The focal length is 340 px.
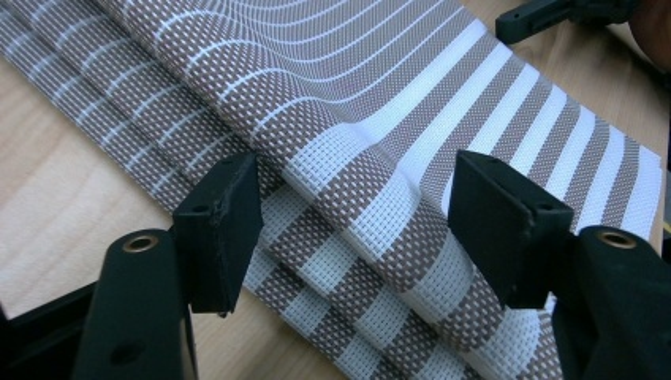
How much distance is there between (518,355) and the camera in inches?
3.71

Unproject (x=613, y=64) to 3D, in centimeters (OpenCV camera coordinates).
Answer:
(22.4, -10.2, 27.6)

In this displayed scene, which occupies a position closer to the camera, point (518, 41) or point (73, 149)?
point (73, 149)

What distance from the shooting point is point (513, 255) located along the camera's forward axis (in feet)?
0.25

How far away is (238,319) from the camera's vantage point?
121 mm

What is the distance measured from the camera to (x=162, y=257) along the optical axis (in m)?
0.07

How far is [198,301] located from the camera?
0.255 ft

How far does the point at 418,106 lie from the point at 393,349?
0.426 feet

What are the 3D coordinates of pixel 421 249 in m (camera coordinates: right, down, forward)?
(0.027, 0.019, 0.109)

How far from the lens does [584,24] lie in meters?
0.29

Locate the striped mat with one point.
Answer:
(380, 159)

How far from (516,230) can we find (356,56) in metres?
0.15

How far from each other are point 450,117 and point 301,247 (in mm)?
123

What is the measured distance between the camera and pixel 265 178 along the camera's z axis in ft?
0.38

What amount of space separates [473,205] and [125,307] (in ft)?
0.27

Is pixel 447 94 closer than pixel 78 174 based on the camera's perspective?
No

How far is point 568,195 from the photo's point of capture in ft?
0.61

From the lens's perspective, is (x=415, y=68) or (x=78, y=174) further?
(x=415, y=68)
